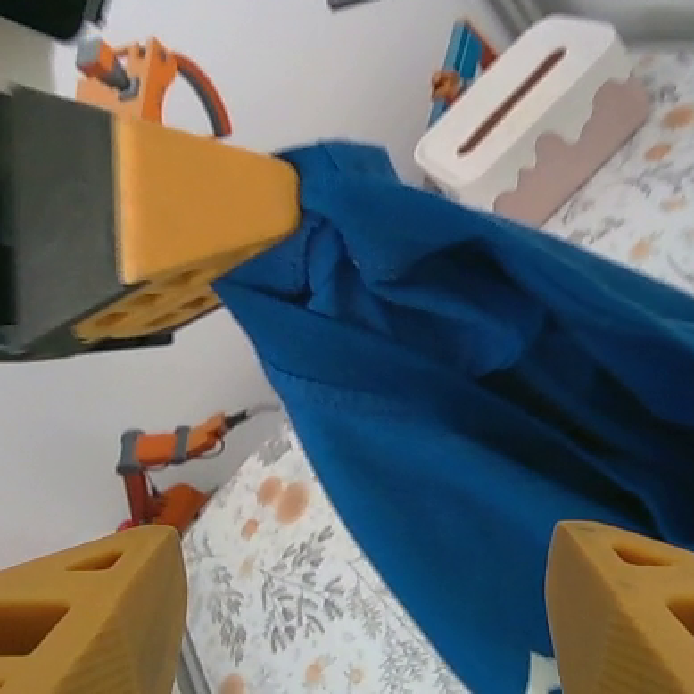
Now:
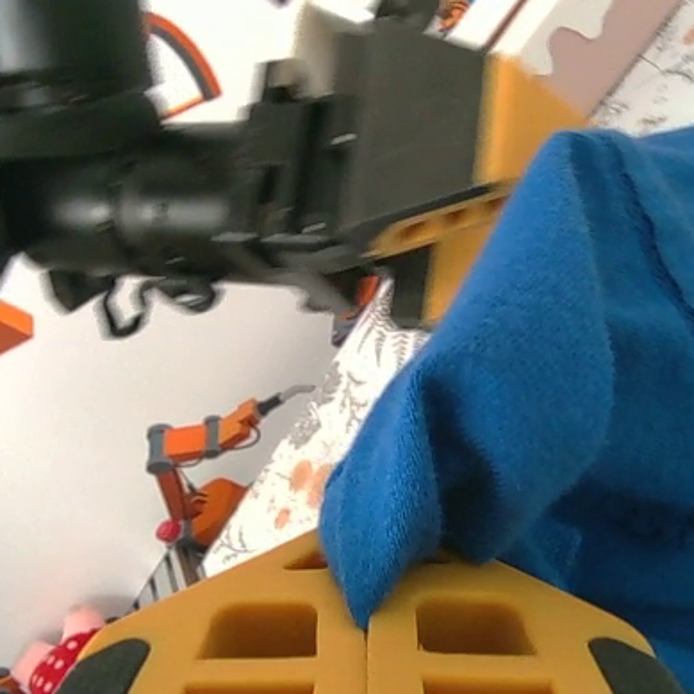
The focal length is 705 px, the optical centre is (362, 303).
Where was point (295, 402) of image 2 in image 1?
[262, 419]
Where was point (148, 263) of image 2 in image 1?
moved
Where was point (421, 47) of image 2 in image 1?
moved
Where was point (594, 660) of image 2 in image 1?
on the gripper
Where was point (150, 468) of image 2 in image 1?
[120, 470]
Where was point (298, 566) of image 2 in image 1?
on the gripper
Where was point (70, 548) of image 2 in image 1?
[33, 539]
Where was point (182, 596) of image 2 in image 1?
on the gripper
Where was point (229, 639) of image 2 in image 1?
on the gripper
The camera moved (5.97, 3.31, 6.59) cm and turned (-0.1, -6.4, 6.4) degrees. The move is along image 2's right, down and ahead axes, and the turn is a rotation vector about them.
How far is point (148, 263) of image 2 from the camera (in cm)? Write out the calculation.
In image 1: it moved, so can't triangulate
Depth ≈ 23.5 cm
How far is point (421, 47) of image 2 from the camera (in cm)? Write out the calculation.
In image 1: it moved, so can't triangulate
Depth ≈ 17.9 cm
